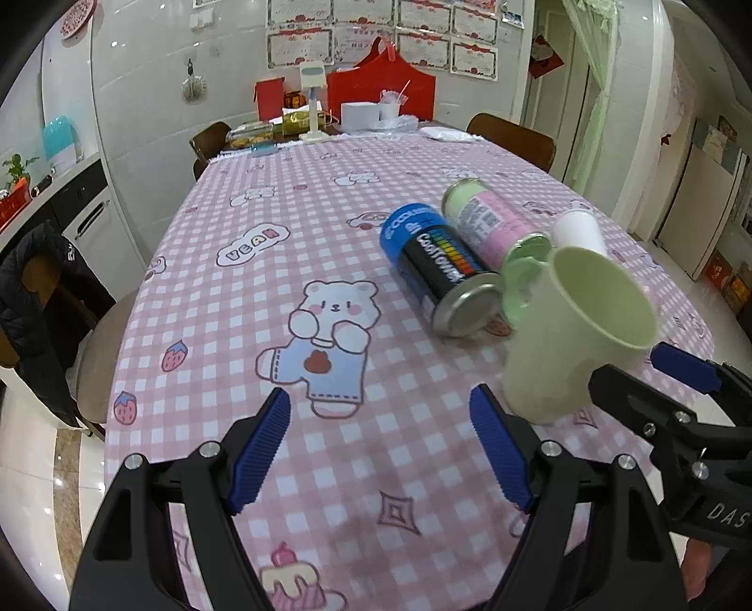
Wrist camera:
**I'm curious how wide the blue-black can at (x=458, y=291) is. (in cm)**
5.3

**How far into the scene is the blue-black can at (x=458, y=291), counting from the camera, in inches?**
7.2

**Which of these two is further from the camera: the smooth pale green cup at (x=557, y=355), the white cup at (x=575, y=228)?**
white cup

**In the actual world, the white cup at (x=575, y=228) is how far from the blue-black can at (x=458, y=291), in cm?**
21.4

